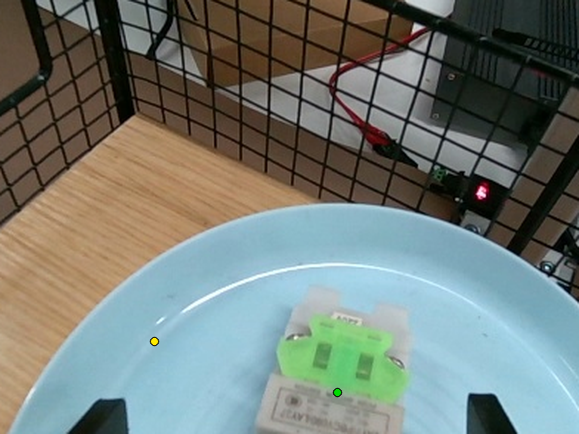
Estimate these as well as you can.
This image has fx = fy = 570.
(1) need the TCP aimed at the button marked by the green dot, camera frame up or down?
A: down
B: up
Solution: B: up
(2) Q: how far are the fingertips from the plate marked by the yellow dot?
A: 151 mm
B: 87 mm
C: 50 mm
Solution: C: 50 mm
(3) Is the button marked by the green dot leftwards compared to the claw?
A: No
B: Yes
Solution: A: No
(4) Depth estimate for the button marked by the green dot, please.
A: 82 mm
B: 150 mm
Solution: B: 150 mm
